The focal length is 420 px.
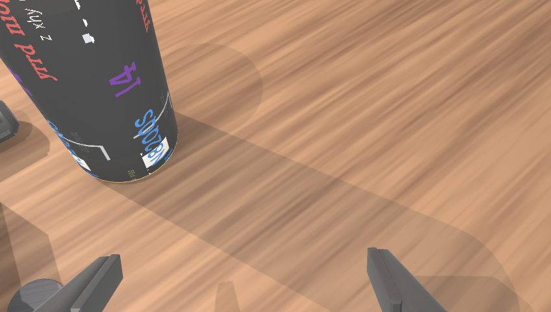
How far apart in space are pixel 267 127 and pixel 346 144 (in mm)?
45

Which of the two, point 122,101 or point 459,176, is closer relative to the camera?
point 122,101

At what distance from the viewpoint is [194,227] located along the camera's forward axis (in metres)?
0.20

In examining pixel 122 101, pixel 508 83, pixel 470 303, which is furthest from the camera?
pixel 508 83

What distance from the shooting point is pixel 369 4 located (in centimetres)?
28.6

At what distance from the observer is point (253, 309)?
0.621 ft

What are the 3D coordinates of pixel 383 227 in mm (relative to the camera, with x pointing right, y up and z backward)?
(54, -36, -212)

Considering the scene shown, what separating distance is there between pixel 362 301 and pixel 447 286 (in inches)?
1.67

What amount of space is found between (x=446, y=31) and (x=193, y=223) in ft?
0.67

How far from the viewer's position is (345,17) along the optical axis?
10.96 inches

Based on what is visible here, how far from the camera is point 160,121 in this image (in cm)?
18.7

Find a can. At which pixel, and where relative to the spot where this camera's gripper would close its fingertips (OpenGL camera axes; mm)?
(94, 80), offset (-52, 53, -29)

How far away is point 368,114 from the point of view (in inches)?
9.60

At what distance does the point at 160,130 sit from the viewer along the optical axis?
0.19 meters

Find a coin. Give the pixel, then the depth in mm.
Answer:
(33,295), 183 mm

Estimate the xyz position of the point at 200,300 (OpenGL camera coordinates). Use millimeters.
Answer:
(-34, -65, -189)

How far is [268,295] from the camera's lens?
0.19 m

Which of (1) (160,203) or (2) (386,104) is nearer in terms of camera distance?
(1) (160,203)

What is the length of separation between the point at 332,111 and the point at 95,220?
13.8cm
